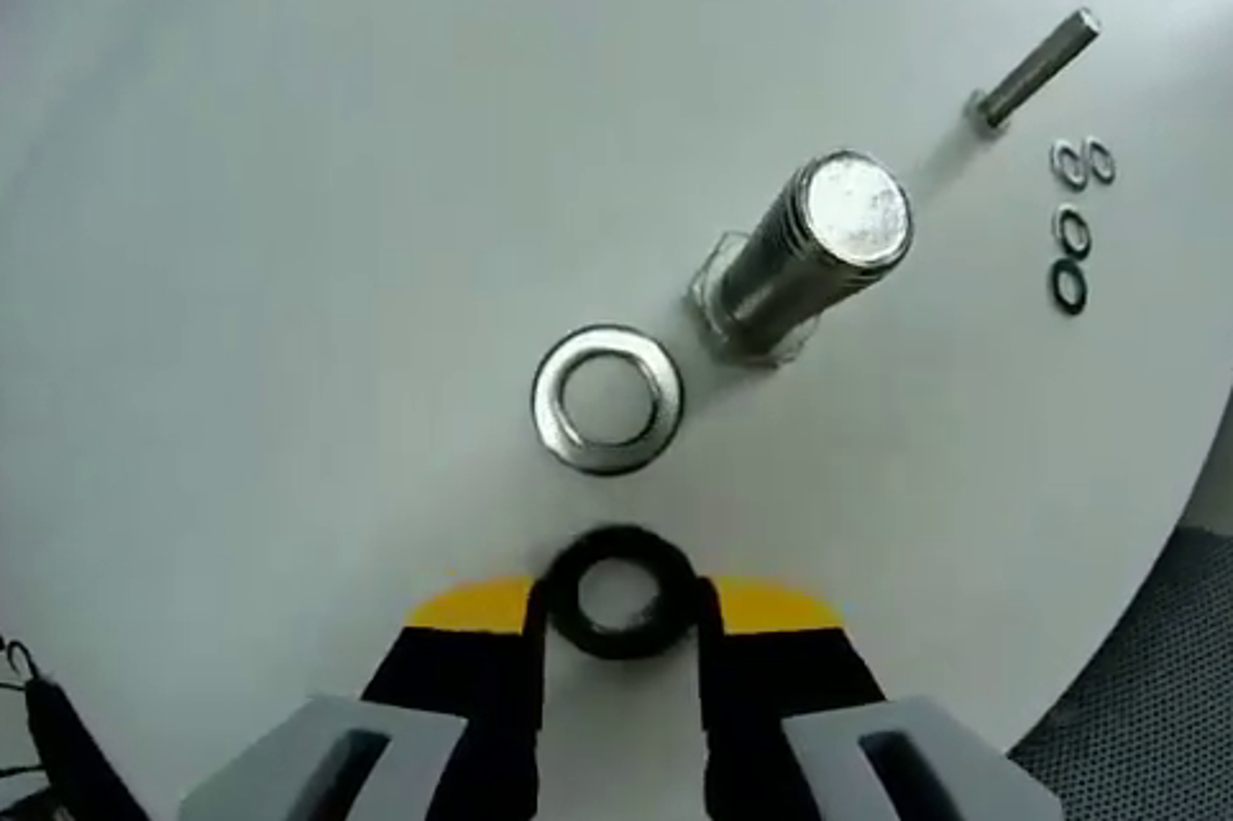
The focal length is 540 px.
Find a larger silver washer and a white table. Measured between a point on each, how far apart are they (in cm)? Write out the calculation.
Larger silver washer: pixel (612, 459), depth ≈ 12.8 cm
White table: pixel (272, 177), depth ≈ 14.3 cm
Offset across the image ≈ 13.5 cm
Depth offset = 14.3 - 12.8 = 1.5 cm
Distance = √(offset across the image² + depth offset²) = √(13.5² + 1.5²) = 13.6 cm
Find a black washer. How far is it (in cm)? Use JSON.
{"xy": [617, 546], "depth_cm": 12.2}
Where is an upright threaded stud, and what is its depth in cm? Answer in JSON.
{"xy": [807, 249], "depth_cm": 7.0}
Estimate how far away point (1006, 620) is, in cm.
11.7
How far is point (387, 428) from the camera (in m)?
0.131
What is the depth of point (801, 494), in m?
0.126
